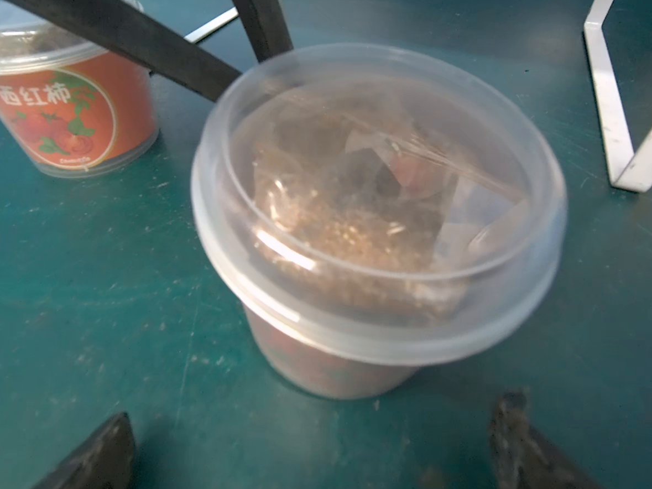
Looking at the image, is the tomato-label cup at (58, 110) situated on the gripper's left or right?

left

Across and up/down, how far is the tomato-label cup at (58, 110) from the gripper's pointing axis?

left: 10.3cm, up: 6.0cm

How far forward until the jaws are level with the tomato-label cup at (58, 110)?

9.7cm

